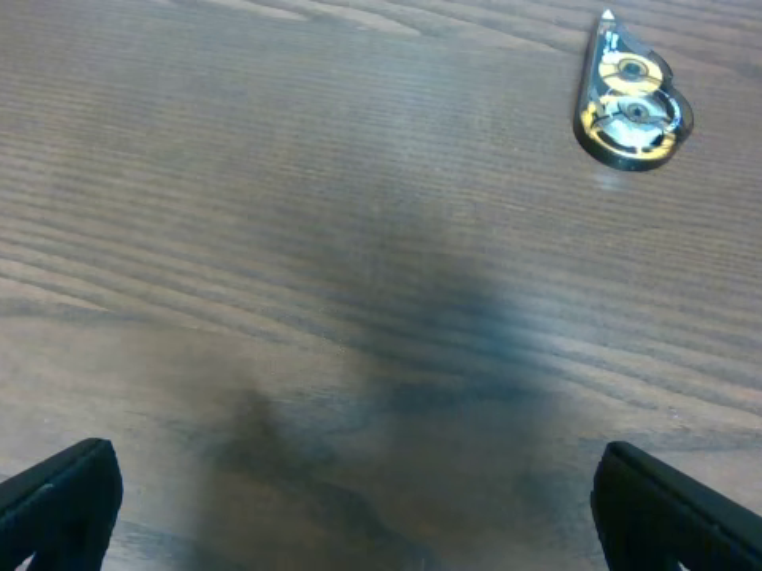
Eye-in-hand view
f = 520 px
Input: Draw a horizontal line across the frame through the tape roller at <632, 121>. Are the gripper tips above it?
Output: no
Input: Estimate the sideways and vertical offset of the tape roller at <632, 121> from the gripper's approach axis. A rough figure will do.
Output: right: 12 centimetres / up: 4 centimetres
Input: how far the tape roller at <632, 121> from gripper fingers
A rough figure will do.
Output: 21 centimetres
